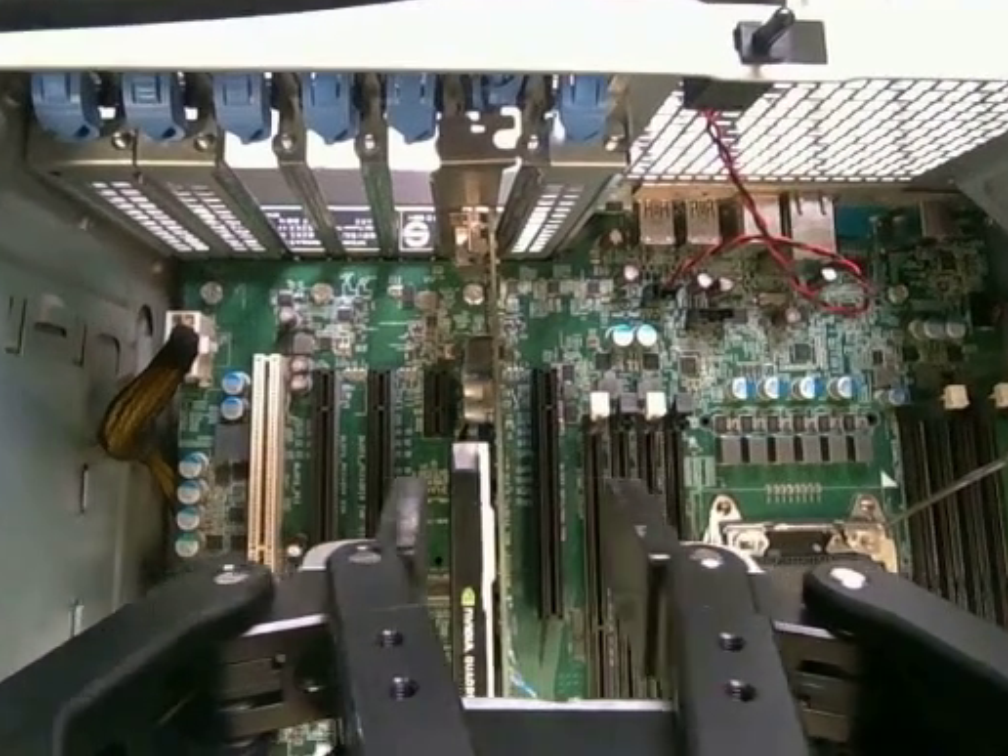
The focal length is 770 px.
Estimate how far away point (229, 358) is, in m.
0.290
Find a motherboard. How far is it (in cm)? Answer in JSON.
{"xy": [786, 422], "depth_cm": 29.5}
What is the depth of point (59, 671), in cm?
8.0
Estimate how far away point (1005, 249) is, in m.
0.301
